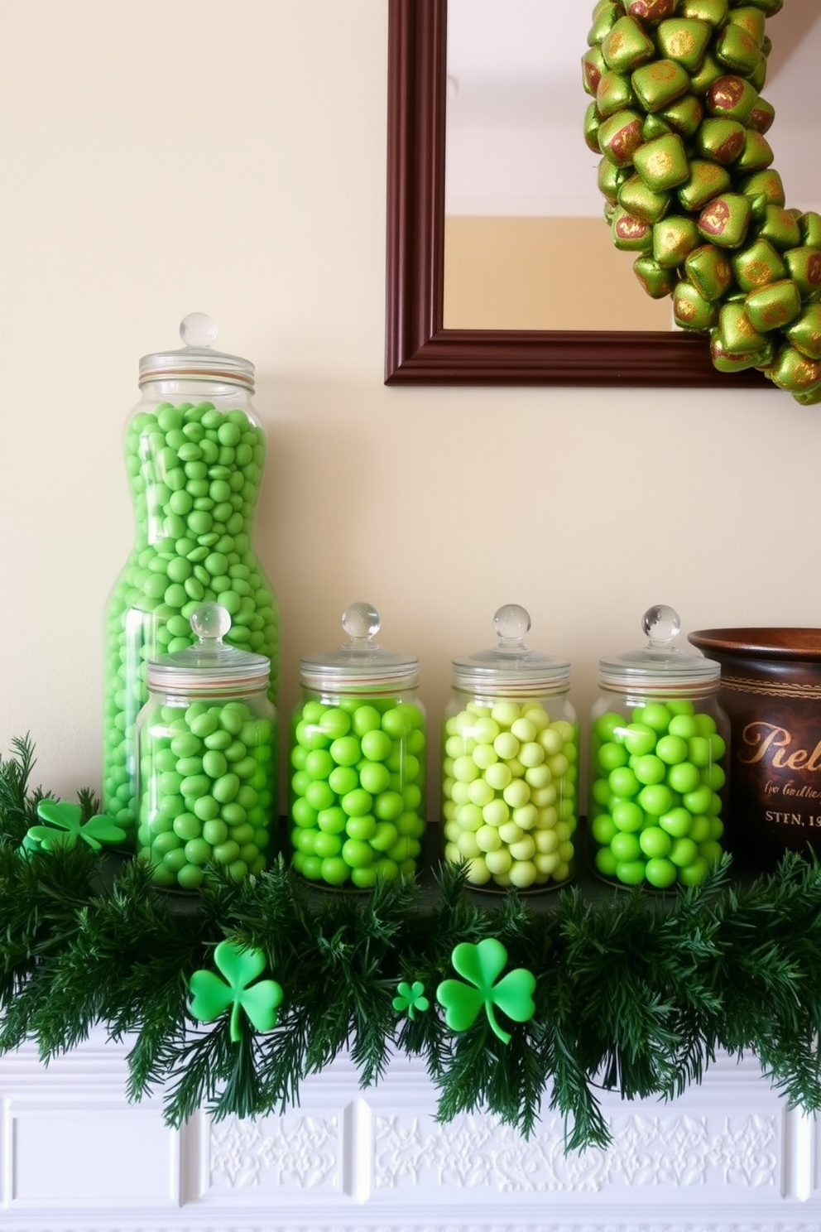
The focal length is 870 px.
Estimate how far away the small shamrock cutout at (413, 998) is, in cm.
57.1
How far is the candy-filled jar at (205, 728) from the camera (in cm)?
66.1
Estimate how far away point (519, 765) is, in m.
0.676
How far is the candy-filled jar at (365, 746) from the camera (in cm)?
67.2
